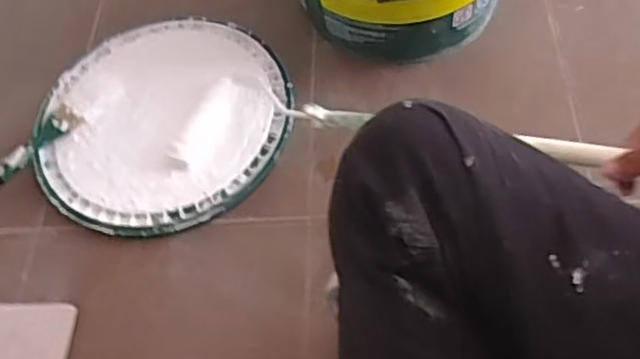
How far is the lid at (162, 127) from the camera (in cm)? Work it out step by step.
Opposite edges: (36, 123), (292, 123)
True span ≈ 30.4 cm
Apparent span = 292 − 36 = 256 px
Focal length ≈ 690 px
Distance from the camera = focal length × true span ÷ apparent span = 690 × 30.4 ÷ 256 = 81.9 cm
